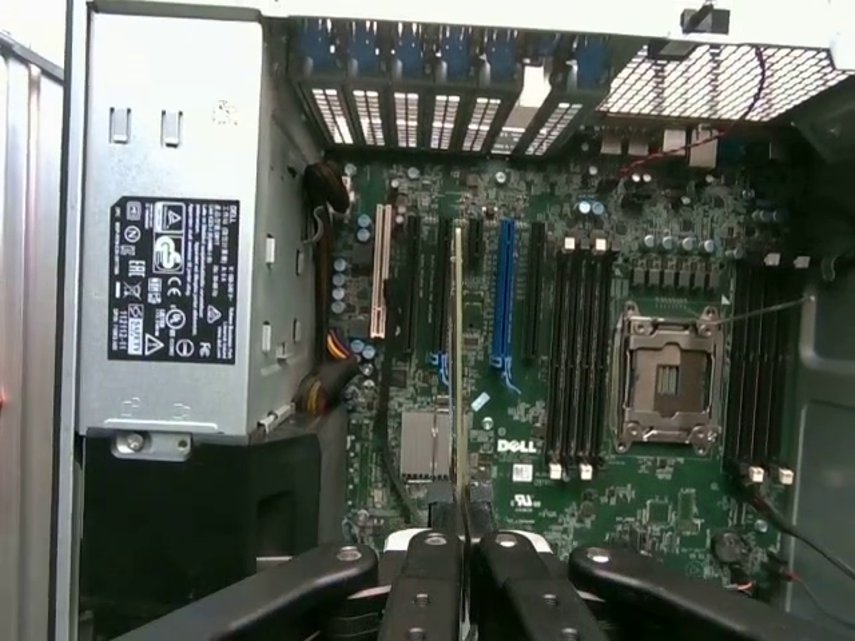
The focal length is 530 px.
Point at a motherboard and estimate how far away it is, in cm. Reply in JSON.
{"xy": [607, 270], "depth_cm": 35.3}
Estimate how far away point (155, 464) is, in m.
0.206
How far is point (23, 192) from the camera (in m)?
0.360
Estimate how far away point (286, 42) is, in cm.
23.6
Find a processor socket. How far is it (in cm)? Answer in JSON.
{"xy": [669, 373], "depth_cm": 35.8}
